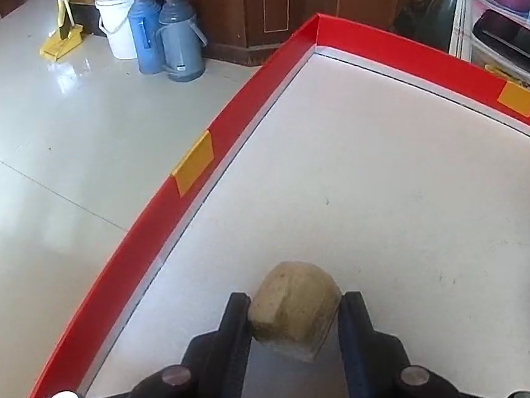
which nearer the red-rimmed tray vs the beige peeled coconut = the beige peeled coconut
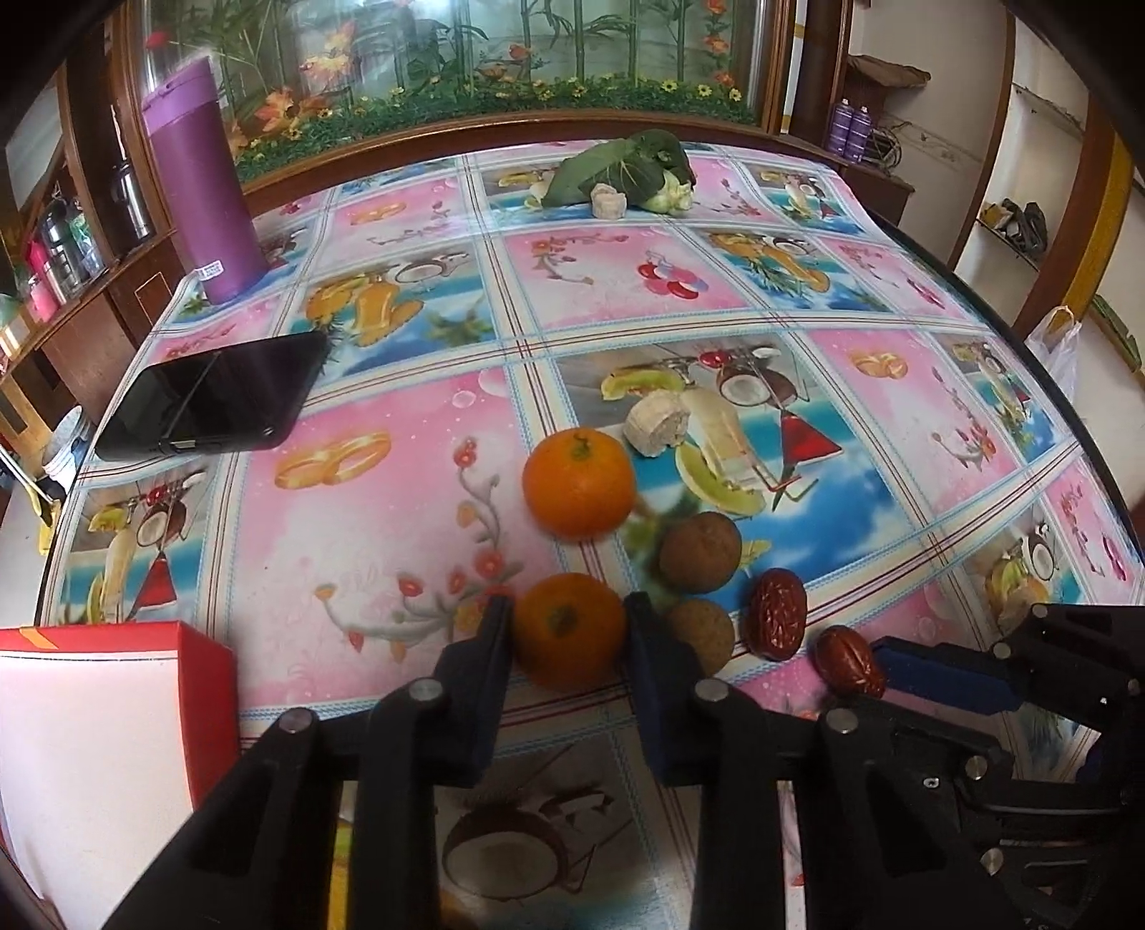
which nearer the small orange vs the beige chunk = the small orange
